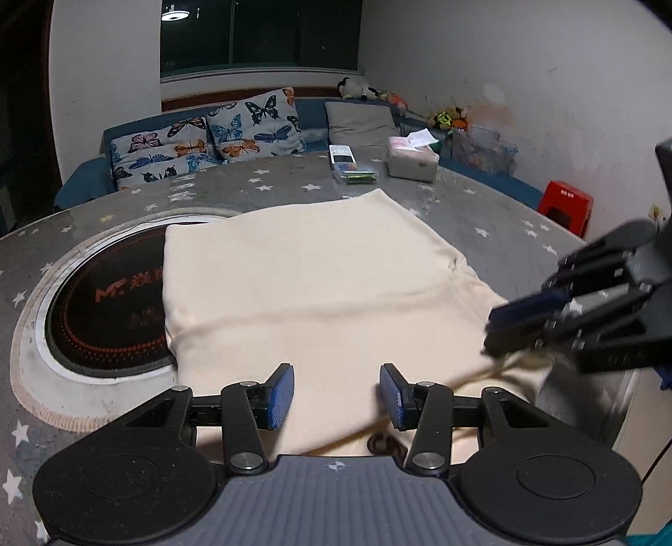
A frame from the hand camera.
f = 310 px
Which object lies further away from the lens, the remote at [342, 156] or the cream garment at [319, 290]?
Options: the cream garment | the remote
the remote
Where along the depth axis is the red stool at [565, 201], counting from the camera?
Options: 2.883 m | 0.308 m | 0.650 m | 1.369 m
1.369 m
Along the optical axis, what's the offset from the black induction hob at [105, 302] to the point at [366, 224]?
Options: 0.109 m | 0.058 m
0.109 m
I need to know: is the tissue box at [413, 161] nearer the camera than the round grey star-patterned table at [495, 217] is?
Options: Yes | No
No
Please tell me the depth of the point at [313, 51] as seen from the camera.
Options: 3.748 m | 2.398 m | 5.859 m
2.398 m
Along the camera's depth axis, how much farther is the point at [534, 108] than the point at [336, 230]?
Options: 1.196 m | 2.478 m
1.196 m
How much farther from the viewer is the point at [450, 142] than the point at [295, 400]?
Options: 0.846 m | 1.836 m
1.836 m
